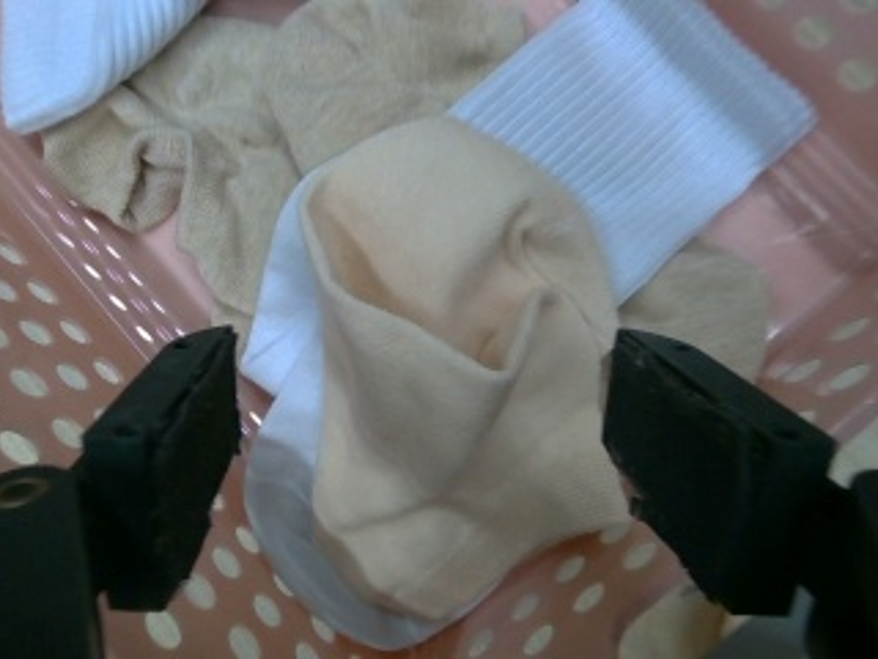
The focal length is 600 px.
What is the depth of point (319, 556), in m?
0.162
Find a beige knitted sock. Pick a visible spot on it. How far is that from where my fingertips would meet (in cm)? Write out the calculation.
Where the fingertips would meet: pixel (416, 364), depth: about 11.2 cm
Beige knitted sock: pixel (470, 473), depth: about 14.1 cm
Forward = object depth - fingertip depth = 14.1 - 11.2 = 2.9 cm
Right of the fingertips: about 1.5 cm
Down from the fingertips: about 2.8 cm
Straight-line distance = sqrt(forward^2 + right^2 + down^2) = sqrt(2.9^2 + 1.5^2 + 2.8^2) = 4.3 cm
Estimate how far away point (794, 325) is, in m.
0.164
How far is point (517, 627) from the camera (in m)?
0.147
